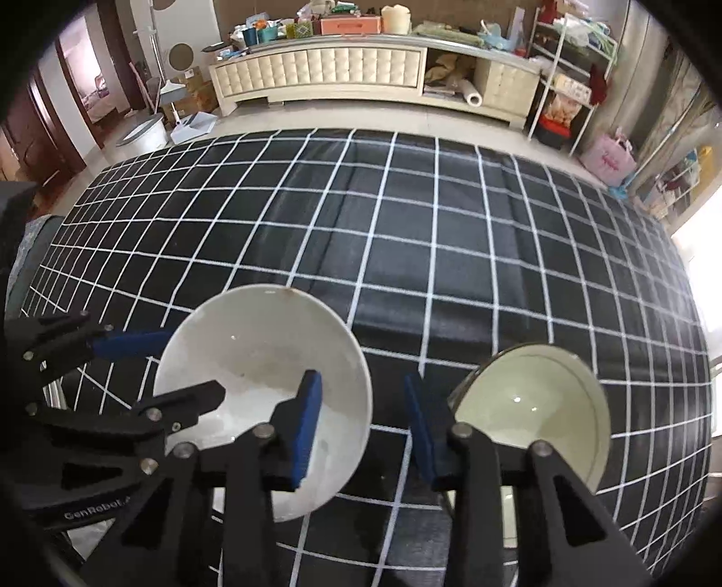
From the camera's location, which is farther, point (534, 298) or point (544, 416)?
point (534, 298)

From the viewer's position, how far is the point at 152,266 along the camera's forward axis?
19.9cm

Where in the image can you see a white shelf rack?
(555,56)

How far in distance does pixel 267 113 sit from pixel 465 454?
154.7cm

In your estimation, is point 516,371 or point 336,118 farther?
point 336,118

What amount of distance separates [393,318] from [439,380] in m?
0.049

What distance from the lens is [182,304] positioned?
0.597 feet

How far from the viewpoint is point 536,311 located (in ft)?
0.575

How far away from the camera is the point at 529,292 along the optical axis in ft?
0.596

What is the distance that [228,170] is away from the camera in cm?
25.3

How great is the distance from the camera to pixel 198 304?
182 millimetres

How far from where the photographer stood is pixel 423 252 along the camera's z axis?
197 millimetres

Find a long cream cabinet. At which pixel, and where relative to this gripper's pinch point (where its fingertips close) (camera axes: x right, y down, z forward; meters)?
(361, 72), offset (-0.003, -1.118, 0.806)

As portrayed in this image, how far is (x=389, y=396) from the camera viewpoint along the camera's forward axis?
0.154 meters

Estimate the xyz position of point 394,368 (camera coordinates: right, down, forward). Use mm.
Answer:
(20, 37, 161)

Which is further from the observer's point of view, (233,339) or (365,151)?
(365,151)

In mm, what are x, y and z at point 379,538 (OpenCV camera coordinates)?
(10, 132, 116)

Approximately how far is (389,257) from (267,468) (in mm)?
161

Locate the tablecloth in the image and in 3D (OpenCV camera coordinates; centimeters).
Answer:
(405, 225), at (3.5, -6.4, 20.9)

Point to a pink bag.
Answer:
(609, 159)

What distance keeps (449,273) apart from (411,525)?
0.548ft
